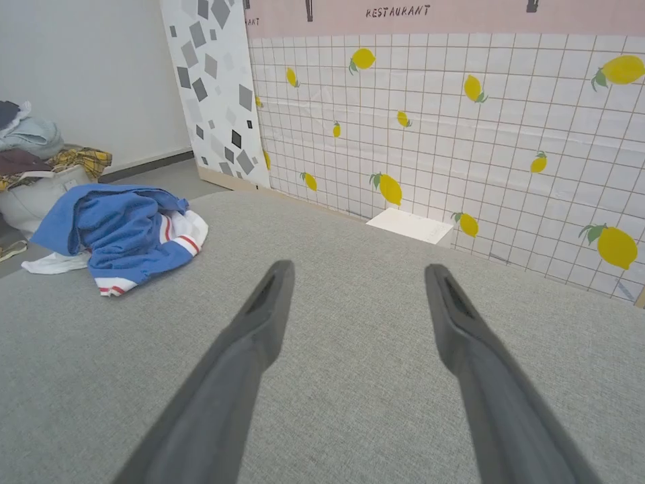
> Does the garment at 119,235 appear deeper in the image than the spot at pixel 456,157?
no
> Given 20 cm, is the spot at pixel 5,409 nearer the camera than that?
no
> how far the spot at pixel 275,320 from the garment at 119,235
39.5 cm
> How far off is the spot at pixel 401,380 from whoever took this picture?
25.9 cm
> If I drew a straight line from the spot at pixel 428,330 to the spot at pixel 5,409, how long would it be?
36.7 cm
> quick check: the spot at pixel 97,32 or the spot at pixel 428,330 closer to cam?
the spot at pixel 428,330
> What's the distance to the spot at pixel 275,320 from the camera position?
9.1 cm
